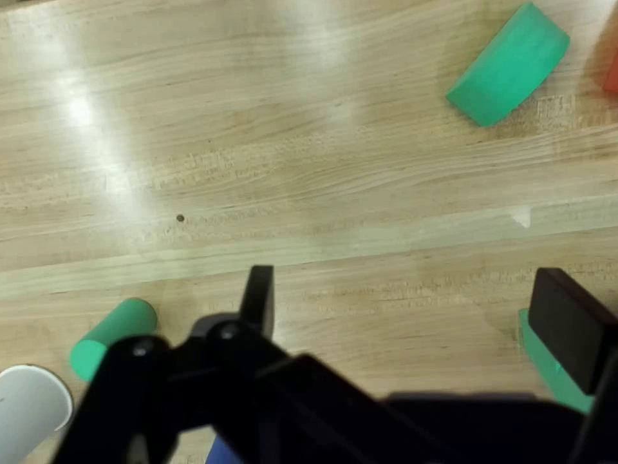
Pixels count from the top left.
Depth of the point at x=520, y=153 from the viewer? 35.1 centimetres
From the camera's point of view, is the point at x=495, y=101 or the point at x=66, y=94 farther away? The point at x=66, y=94
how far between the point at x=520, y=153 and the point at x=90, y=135 33.5 centimetres
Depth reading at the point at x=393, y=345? 41.1 centimetres
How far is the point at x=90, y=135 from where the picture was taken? 38.0 centimetres
